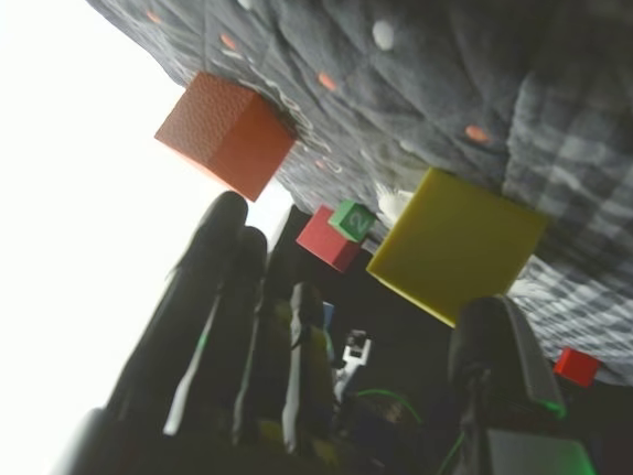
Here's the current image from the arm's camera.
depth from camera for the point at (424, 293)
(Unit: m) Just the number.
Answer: 0.145
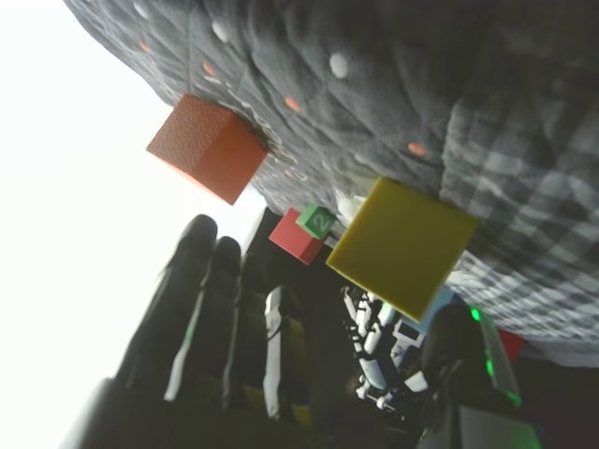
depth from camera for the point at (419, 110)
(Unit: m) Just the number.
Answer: 0.095
